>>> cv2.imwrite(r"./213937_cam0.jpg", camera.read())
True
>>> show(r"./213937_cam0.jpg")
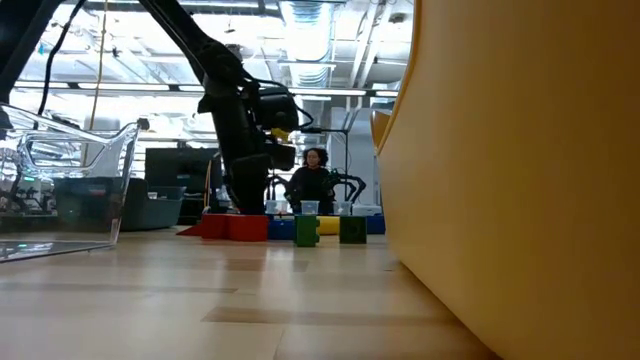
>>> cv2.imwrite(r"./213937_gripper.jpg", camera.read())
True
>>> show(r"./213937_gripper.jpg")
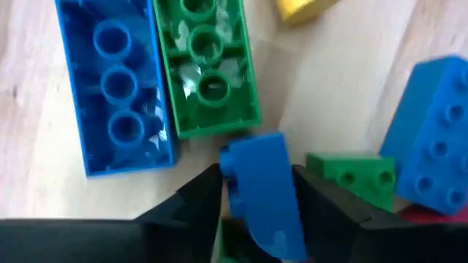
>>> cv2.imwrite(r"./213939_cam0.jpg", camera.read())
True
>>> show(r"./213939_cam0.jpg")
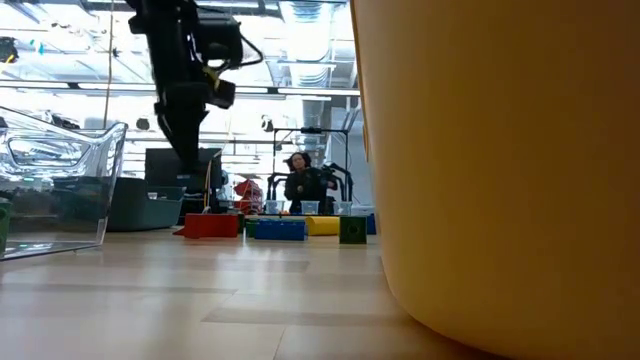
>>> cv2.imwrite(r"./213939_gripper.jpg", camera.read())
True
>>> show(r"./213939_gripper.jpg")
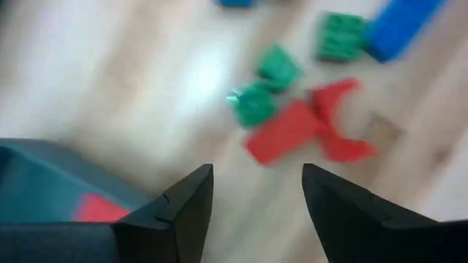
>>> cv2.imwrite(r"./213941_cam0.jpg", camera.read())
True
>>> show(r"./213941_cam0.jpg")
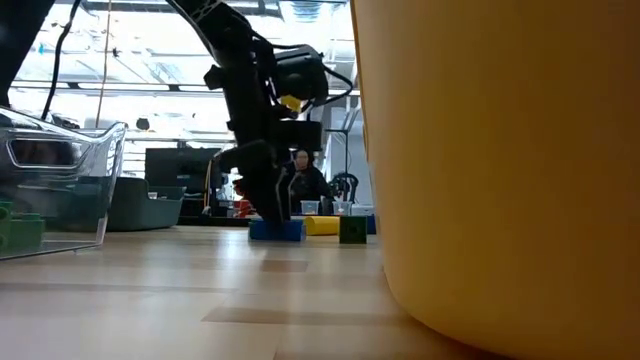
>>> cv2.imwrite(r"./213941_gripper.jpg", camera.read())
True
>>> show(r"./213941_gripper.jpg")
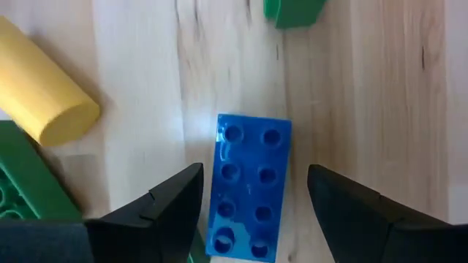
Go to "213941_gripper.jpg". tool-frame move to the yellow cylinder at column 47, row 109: Left by 8.9 centimeters, up by 3.1 centimeters and back by 0.1 centimeters
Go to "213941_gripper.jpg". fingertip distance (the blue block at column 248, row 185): 1.1 centimeters
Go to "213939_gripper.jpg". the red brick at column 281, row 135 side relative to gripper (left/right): Right
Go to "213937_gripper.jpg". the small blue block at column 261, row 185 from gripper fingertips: 3.2 centimeters
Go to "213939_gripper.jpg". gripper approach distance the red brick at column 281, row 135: 8.6 centimeters
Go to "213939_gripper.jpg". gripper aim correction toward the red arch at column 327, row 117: Right by 6.0 centimeters and up by 0.5 centimeters
